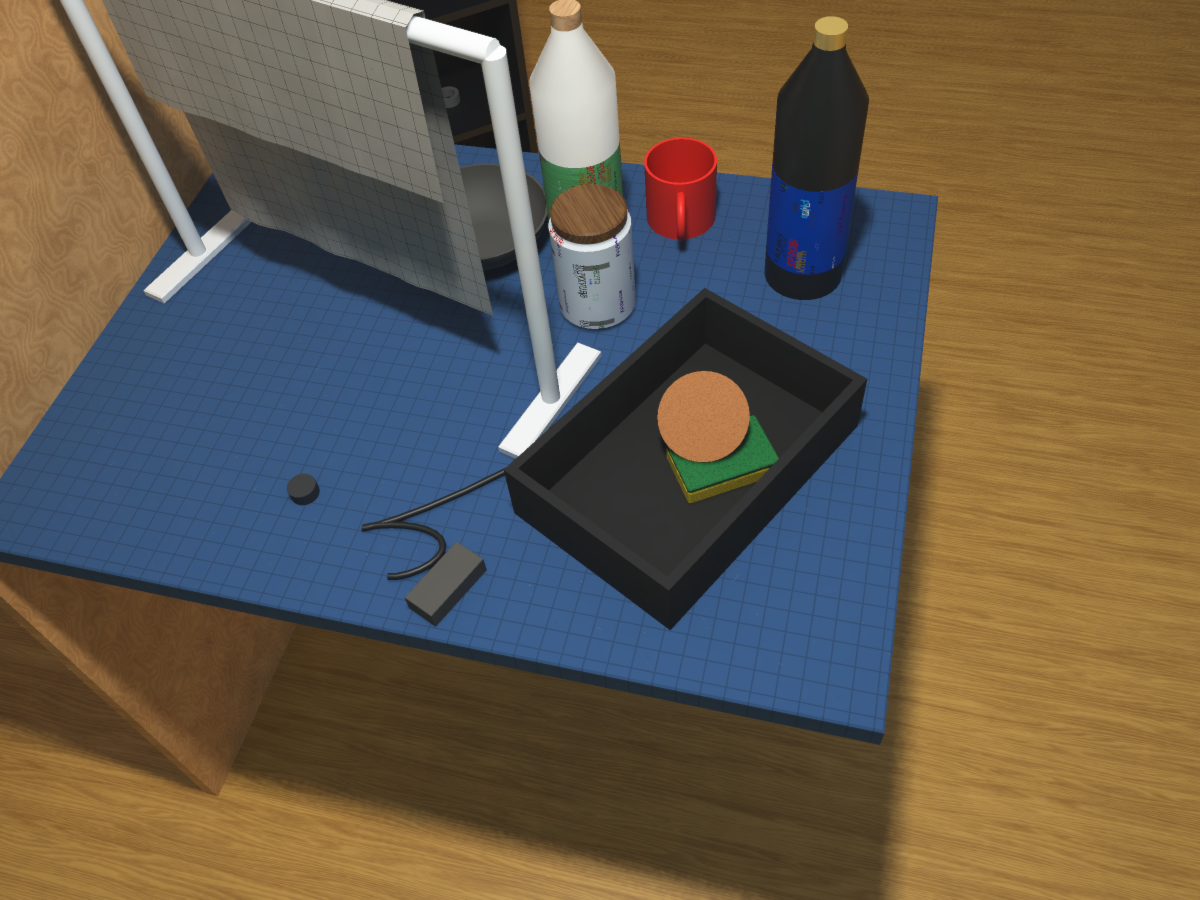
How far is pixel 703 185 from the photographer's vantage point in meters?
1.214

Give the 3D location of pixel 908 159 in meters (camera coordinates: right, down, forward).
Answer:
(0.714, -0.672, 2.466)

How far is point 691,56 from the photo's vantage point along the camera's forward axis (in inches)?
108.78

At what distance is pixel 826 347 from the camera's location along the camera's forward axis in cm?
115.4

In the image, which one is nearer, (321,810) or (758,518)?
(758,518)

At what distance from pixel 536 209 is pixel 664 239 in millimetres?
158

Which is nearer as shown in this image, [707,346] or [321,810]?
[707,346]

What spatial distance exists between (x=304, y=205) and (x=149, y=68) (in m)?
0.191

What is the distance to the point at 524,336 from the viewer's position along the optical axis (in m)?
1.195

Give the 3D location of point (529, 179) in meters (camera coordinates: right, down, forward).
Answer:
(-0.085, -0.325, 1.280)

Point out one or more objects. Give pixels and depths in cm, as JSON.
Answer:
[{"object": "bottle", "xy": [815, 167], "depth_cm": 105.0}]

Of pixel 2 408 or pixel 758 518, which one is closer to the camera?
pixel 758 518

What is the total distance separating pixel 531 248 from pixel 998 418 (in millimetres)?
1347

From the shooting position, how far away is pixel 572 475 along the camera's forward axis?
1.074 m

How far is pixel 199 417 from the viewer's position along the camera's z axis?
3.798 ft

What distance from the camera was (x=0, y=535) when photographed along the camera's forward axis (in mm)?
1083

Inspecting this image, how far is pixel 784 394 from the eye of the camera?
1116 millimetres

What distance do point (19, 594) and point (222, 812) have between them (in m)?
0.636
